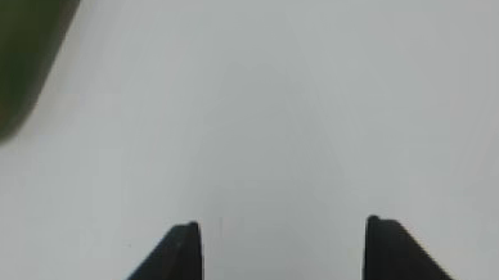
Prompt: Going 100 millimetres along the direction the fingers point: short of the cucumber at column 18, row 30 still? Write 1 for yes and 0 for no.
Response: 1

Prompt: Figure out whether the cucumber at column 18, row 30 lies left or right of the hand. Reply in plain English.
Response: Horizontally, the cucumber at column 18, row 30 is offset from the gripper to the left.

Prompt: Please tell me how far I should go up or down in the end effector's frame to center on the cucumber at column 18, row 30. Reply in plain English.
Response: In the gripper's frame, the vertical correction needed to align with the cucumber at column 18, row 30 is 32 millimetres down.

